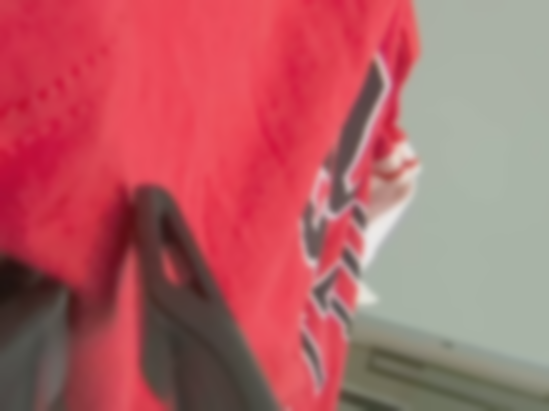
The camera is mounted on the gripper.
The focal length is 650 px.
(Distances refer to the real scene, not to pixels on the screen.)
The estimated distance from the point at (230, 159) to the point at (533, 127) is 64.3 centimeters.
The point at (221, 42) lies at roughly 13.3 centimeters from the camera.
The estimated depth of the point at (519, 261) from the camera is 84.7 centimeters.
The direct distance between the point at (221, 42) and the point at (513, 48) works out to 61.4 centimeters.
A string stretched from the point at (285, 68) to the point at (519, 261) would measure 73.7 centimeters.
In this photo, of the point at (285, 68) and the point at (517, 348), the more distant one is the point at (517, 348).
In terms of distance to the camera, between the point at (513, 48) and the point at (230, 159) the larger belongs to the point at (513, 48).
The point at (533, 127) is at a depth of 73.6 centimeters.
